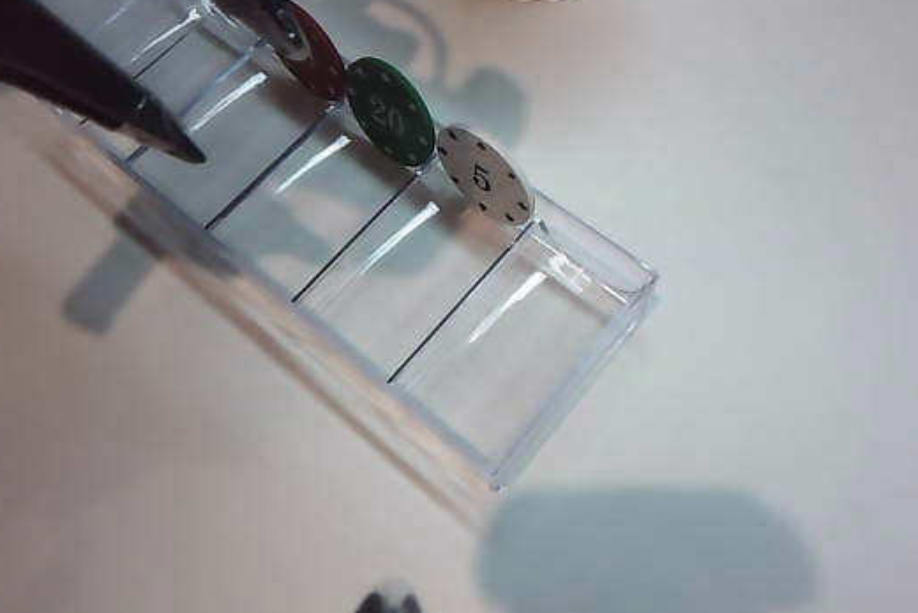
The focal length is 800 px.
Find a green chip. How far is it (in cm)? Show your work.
Position in the image: (391, 110)
Endpoints: (354, 62), (427, 159)
Size in pixels = sqrt((427 - 354)**2 + (159 - 62)**2) = 121 px
Physical size ~ 3.8 cm
Depth = focal length * physical size / size in pixels = 800 * 3.8 / 121 = 25.1 cm
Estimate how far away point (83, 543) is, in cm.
23.6
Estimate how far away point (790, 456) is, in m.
0.227
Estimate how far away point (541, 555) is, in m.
0.223
